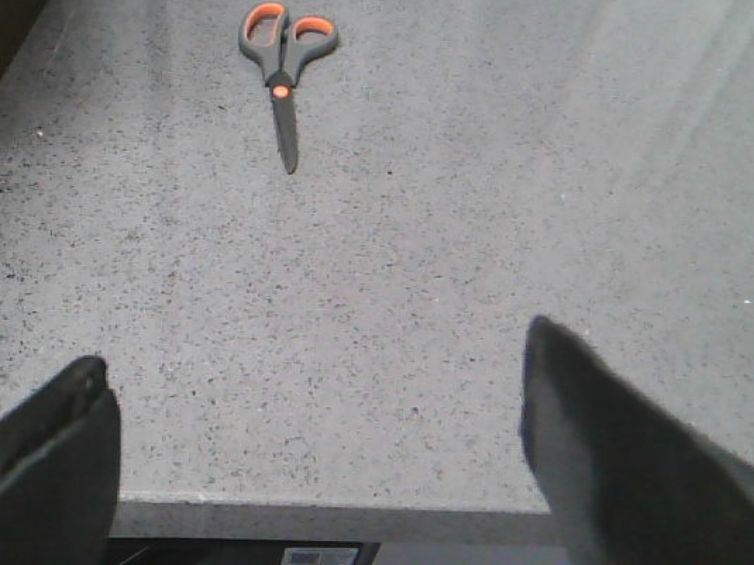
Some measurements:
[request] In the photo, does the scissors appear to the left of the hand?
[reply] yes
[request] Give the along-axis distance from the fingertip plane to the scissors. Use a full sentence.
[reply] In the pointing direction, the distance still to close between the jaws and the scissors is 0.446 metres.
